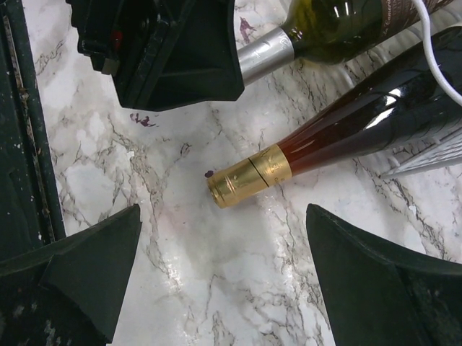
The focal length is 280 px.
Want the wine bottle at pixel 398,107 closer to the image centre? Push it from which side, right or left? right
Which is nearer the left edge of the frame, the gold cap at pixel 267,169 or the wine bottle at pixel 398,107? the gold cap
